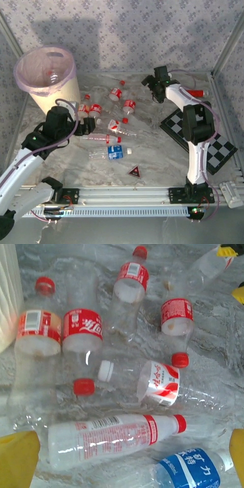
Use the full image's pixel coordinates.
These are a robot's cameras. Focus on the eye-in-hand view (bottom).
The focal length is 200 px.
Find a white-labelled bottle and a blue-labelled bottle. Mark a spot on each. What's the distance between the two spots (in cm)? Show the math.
White-labelled bottle: pixel (113, 437), depth ≈ 25.3 cm
Blue-labelled bottle: pixel (189, 470), depth ≈ 26.1 cm
Gap in the image plane ≈ 11.0 cm
Depth gap = 26.1 - 25.3 = 0.8 cm
Total distance = √(gap in the image plane² + depth gap²) = √(11.0² + 0.8²) = 11.0 cm
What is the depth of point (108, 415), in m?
0.318
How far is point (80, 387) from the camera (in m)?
0.279
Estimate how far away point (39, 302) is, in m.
0.325
